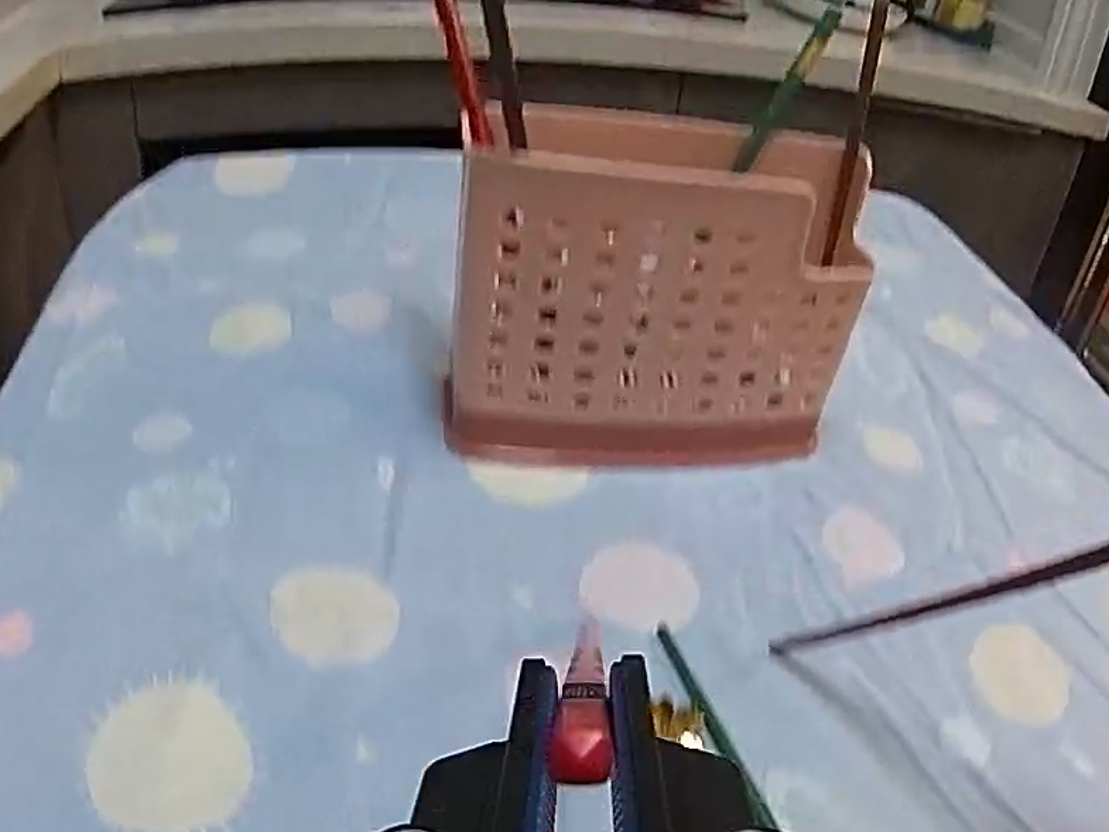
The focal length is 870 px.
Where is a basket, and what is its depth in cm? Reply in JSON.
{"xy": [646, 307], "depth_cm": 35.4}
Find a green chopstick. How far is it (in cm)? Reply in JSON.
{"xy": [668, 646], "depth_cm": 32.7}
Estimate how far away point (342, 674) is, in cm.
29.8
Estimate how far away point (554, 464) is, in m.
0.398
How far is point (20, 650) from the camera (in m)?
0.275
